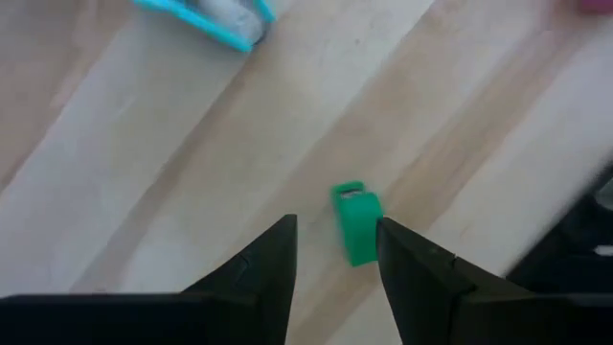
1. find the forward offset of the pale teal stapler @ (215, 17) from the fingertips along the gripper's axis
I'd say 33 millimetres.
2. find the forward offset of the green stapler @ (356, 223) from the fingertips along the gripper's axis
I'd say 22 millimetres.
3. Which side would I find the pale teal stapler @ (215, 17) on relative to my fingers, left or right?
left
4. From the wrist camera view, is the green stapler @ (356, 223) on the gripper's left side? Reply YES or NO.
NO
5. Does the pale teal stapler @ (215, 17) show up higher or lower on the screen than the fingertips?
The pale teal stapler @ (215, 17) is higher in the camera image.
